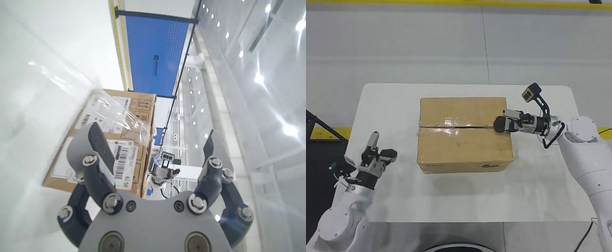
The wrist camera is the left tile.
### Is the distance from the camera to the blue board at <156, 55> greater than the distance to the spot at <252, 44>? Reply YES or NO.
NO

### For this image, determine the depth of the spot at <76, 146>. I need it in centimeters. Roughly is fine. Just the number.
8

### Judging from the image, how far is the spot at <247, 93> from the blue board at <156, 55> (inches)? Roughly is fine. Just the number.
238

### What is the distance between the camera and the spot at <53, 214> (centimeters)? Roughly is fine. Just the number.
20

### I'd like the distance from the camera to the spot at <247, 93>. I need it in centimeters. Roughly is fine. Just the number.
573

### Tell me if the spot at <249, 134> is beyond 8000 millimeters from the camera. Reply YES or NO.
NO

